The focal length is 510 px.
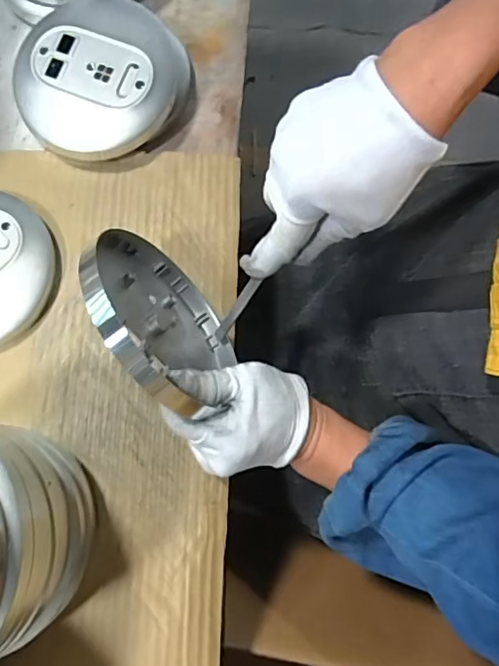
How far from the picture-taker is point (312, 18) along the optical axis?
1.31 meters

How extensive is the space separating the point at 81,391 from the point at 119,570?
0.13 metres

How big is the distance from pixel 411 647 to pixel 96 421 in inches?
12.11

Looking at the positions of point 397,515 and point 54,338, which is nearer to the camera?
point 397,515

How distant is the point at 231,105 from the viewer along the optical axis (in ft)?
1.48

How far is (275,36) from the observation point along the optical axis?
1.27 m

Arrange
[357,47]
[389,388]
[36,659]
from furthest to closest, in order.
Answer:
[357,47]
[389,388]
[36,659]

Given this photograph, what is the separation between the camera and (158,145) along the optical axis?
424mm

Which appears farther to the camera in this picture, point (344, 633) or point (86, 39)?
point (344, 633)

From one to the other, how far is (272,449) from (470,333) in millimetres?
157

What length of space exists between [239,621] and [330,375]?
0.717ft

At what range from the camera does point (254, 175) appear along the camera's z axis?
3.920ft

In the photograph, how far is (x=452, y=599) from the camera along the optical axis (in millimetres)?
324

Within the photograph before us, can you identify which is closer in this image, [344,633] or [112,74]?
[112,74]

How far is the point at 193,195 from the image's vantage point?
41.9 cm

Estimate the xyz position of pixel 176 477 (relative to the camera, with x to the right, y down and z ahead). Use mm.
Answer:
(-56, 104, 369)

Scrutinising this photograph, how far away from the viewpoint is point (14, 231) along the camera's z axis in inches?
14.76

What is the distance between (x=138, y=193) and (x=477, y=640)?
37.7 centimetres

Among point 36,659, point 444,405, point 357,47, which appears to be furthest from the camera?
point 357,47

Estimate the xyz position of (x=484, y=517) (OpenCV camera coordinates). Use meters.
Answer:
(0.128, 0.103, 0.314)

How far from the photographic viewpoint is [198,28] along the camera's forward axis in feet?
1.52

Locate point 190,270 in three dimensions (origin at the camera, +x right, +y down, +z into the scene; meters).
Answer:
(-0.050, -0.051, 0.404)

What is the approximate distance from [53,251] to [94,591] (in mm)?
249
